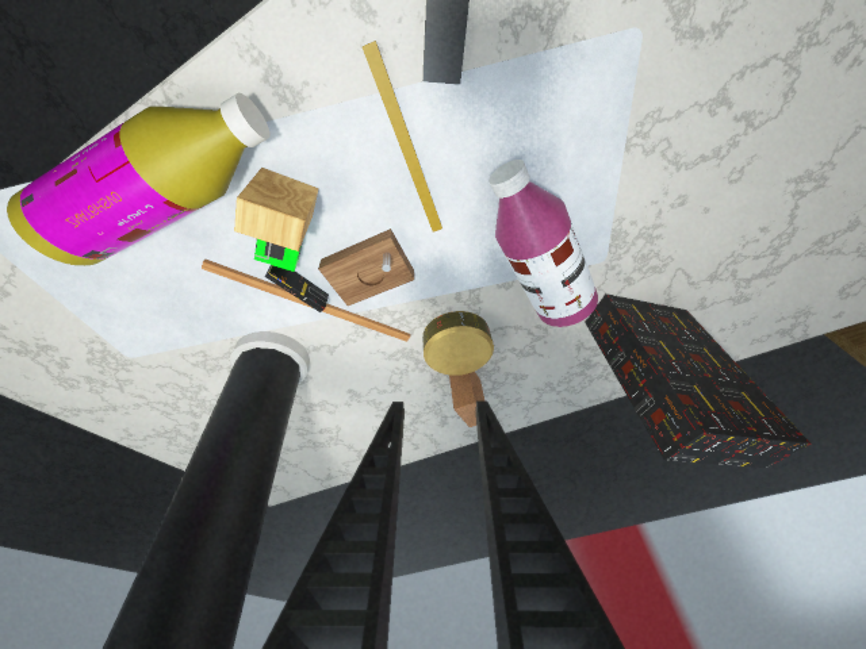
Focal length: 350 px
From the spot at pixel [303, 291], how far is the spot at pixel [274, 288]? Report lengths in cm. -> about 4.0 centimeters
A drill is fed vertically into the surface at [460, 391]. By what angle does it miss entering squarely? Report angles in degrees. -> about 90 degrees
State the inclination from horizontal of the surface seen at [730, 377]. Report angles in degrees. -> about 90 degrees
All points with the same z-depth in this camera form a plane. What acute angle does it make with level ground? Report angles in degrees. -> about 43 degrees
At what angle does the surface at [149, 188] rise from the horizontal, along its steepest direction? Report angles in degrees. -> about 6 degrees
